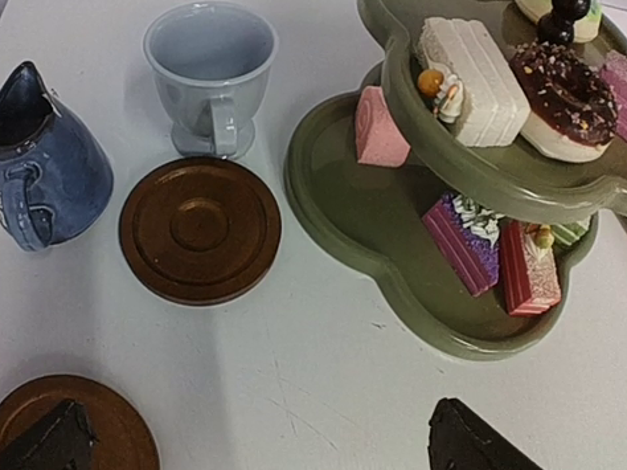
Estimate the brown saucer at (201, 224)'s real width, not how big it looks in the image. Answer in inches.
4.3
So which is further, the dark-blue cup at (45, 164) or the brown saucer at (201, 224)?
brown saucer
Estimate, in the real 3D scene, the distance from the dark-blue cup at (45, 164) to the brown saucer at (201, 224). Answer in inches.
4.4
